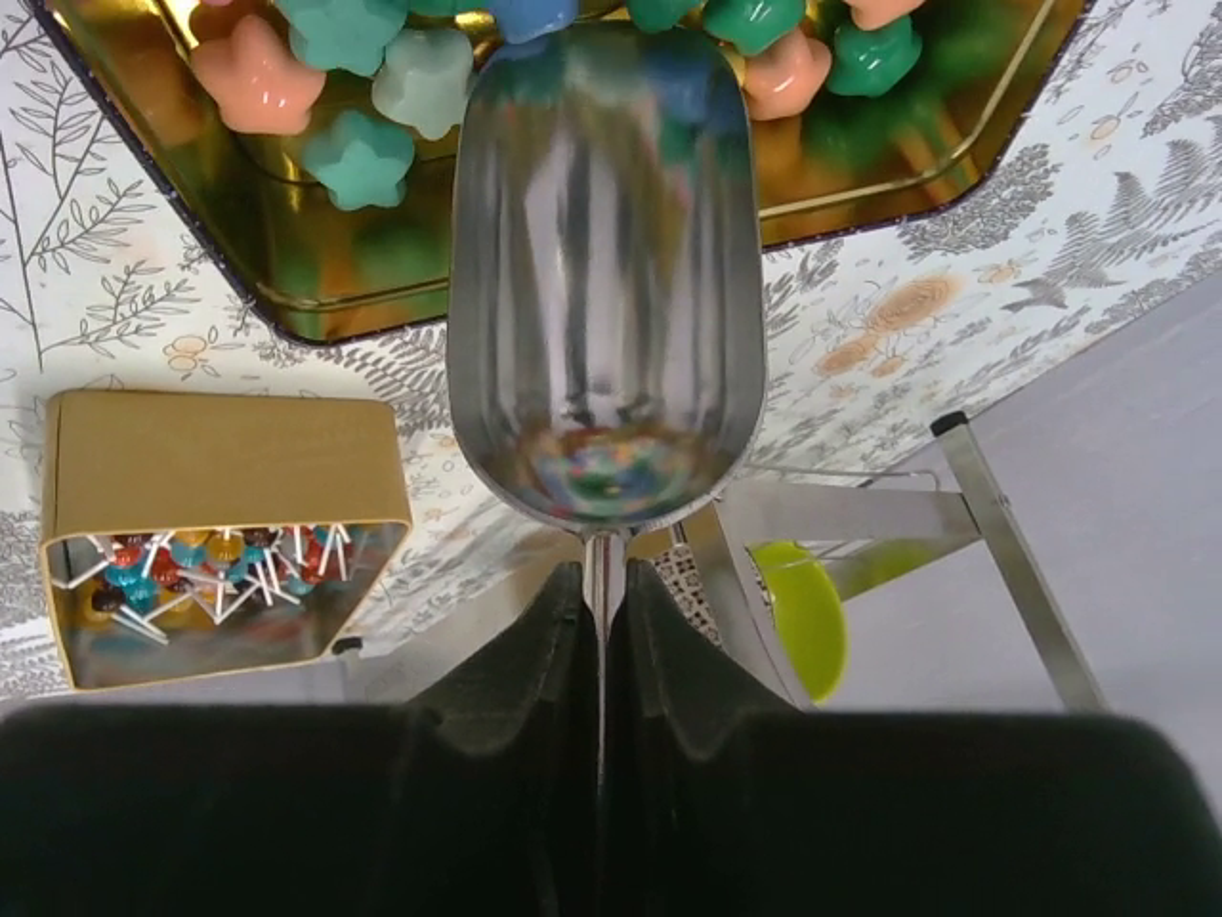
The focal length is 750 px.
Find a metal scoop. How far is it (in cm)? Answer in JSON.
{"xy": [604, 289], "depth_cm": 13.1}
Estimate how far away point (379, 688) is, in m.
0.503
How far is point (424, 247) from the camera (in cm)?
17.3
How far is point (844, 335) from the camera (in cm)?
34.5
